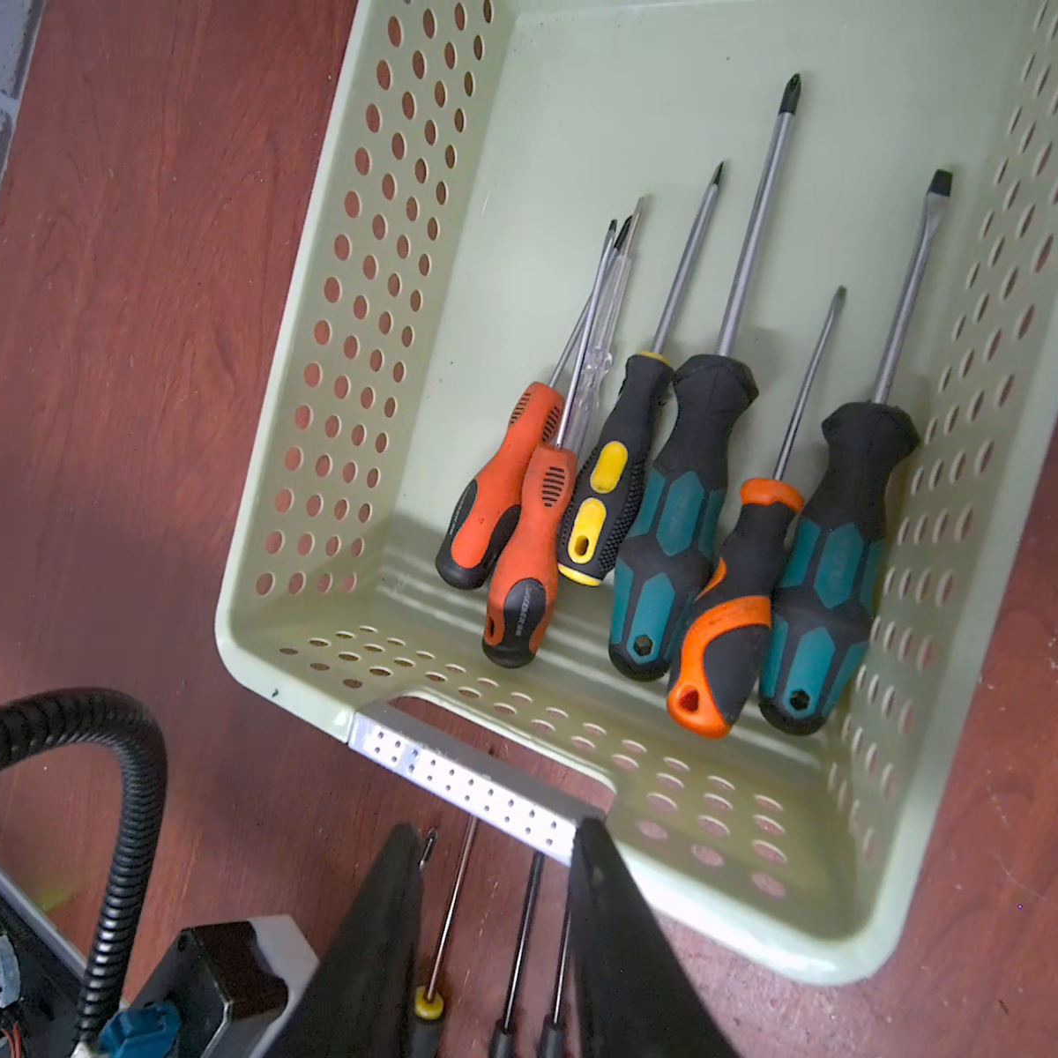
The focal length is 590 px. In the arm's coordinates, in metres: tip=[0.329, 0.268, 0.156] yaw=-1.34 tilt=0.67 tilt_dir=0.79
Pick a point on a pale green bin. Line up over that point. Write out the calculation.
Pale green bin: pixel (361, 367)
Spot straight below the gripper: (658, 702)
Offset right in the image ≈ -0.108 m
Offset up in the image ≈ 0.122 m
Image right, in the arm's axes = (cos(yaw), sin(yaw)) = (cos(-1.34), sin(-1.34)) = (0.229, -0.973)
Image up, in the arm's axes = (-sin(yaw), cos(yaw)) = (0.973, 0.229)
Move = offset right * image right + offset up * image up = -0.108 * (0.229, -0.973) + 0.122 * (0.973, 0.229) = (0.094, 0.133) m
New position = tip + move = (0.329, 0.268) + (0.094, 0.133) = (0.423, 0.401) m
Distance to move = sqrt(0.094^2 + 0.133^2) = 0.163 m
Already lined up (within 0.02 m)? 0.163 >= 0.02, so no
